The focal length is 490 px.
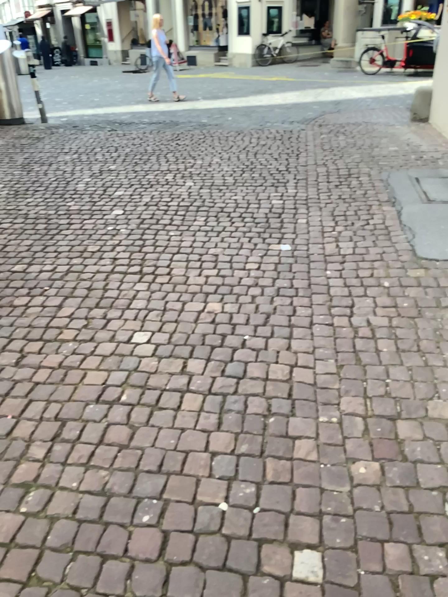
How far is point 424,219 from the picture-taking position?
3.74m

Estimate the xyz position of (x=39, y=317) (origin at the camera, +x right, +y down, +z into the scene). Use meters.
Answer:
(-1.08, 0.15, 2.88)

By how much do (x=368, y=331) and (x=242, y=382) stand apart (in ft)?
2.49

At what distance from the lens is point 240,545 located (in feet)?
5.09

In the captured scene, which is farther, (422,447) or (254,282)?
(254,282)

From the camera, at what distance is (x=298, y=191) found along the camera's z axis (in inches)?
182

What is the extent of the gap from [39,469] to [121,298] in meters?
1.31

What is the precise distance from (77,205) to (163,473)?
11.1 ft

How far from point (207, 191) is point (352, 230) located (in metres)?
1.58

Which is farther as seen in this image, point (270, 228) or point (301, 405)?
point (270, 228)

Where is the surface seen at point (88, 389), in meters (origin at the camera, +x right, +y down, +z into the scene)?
(-0.62, 0.45, 2.28)

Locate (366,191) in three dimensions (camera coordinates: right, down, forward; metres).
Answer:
(1.32, -0.93, 4.51)

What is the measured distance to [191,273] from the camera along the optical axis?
328 centimetres

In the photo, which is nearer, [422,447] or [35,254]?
[422,447]

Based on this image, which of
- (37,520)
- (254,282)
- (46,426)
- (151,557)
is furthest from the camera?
(254,282)

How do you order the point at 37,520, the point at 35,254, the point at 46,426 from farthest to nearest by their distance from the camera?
the point at 35,254 → the point at 46,426 → the point at 37,520

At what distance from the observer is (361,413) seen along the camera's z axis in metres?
2.04

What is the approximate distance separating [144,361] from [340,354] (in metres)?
0.97

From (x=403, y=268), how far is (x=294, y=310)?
2.84 feet

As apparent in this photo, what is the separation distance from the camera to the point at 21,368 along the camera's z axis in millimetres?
2457

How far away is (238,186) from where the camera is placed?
4.81 meters

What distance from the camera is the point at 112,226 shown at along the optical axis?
410cm

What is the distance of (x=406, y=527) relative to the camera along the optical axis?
157cm
